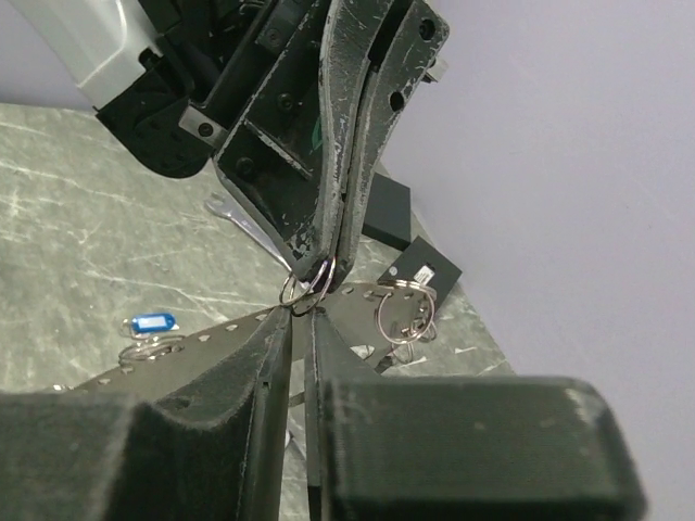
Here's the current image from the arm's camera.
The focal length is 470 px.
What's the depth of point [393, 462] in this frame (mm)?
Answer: About 31 millimetres
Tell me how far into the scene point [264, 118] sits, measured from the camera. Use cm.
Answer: About 18.3 centimetres
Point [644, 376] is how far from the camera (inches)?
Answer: About 24.3 inches
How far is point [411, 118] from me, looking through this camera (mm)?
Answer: About 923 millimetres
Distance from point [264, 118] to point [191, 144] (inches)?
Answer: About 4.4 inches
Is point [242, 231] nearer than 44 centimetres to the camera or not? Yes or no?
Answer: No
